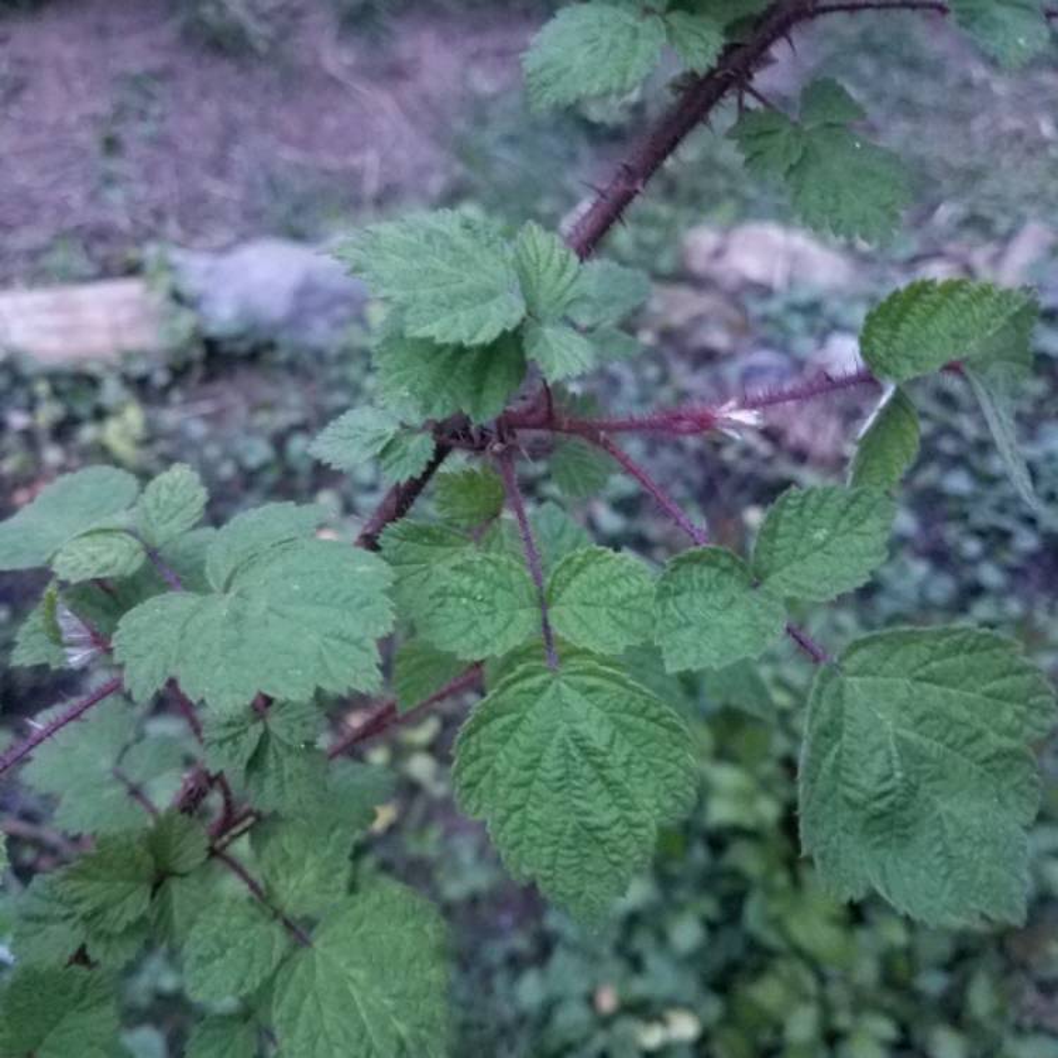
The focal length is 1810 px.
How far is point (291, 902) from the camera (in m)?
0.660
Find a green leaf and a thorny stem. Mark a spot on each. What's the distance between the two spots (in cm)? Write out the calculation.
Green leaf: at (265, 628), depth ≈ 57.5 cm
Thorny stem: at (528, 546), depth ≈ 60.4 cm
Gap in the image plane ≈ 8.7 cm
Depth gap = 60.4 - 57.5 = 2.9 cm
Total distance = √(gap in the image plane² + depth gap²) = √(8.7² + 2.9²) = 9.2 cm
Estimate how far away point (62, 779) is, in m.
0.725
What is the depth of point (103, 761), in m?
0.729
